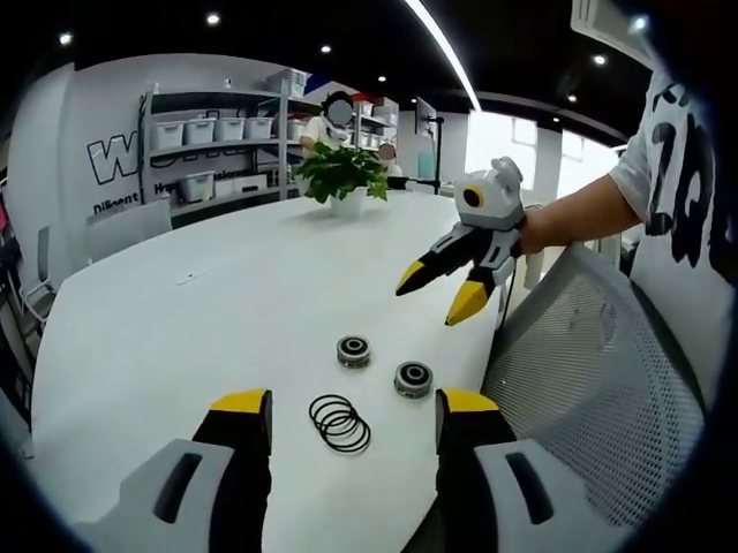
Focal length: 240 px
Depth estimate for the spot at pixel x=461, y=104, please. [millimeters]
The depth is 3941 millimeters.
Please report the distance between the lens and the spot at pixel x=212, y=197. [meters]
It's 2.017 meters away.
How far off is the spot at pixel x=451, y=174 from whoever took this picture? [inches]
About 185.8 inches.
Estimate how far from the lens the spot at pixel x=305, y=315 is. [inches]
It's about 14.5 inches away.
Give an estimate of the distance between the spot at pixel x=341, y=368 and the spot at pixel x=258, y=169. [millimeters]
Best guess: 3012 millimeters.
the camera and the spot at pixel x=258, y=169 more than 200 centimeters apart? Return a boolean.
True
